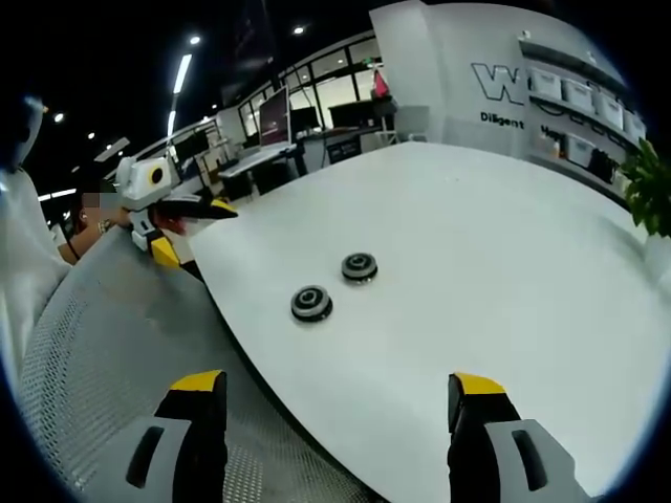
Q: is pixel [306, 82] nearer to camera compared to pixel [362, 83]
A: no
Q: Based on this photo, what's the distance between pixel [362, 83] and pixel [306, 82]? Use m.
A: 1.14
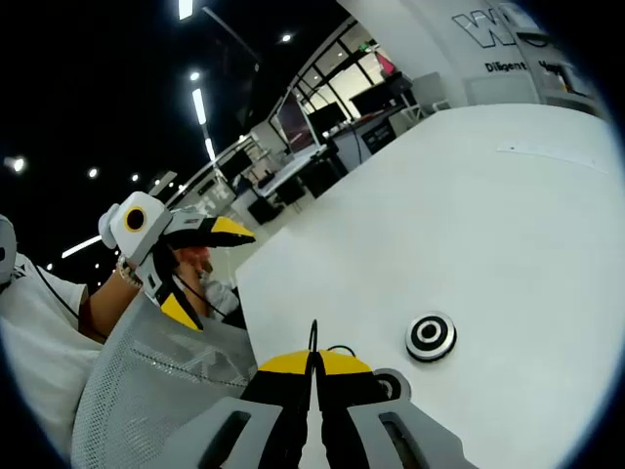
Q: is pixel [174, 215] nearer to camera compared to pixel [398, 392]
A: no
Q: Based on this photo, what's the distance between pixel [398, 392] and pixel [341, 104]? Use m.
A: 3.78
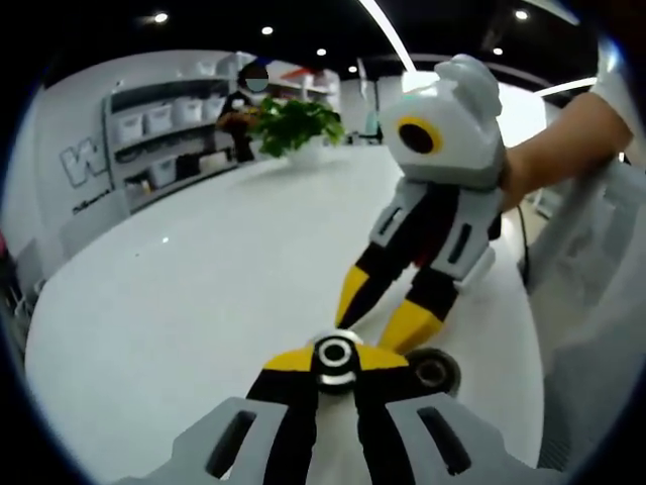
Q: is pixel [457, 213] nearer to camera compared to pixel [174, 176]
A: yes
Q: Based on this photo, what's the distance between pixel [216, 365] and pixel [457, 213]? Use m.
A: 0.20
